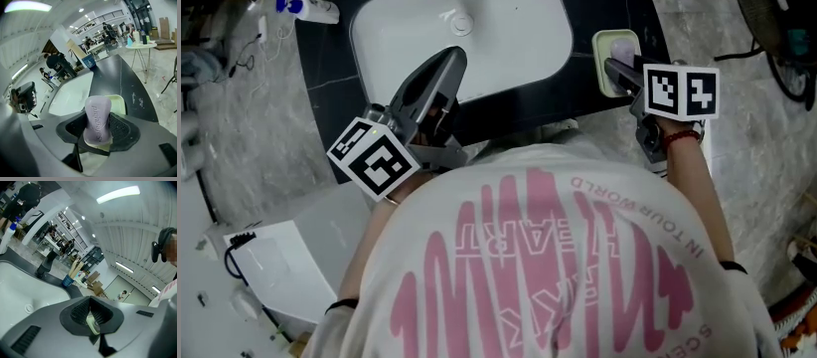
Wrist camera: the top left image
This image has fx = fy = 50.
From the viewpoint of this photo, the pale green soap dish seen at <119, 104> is 0.105 metres away.
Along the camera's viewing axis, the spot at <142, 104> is 0.076 metres out.
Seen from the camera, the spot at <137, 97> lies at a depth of 0.093 metres.
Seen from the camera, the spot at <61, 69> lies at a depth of 0.381 metres.
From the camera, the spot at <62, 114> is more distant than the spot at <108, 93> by 0.072 metres.
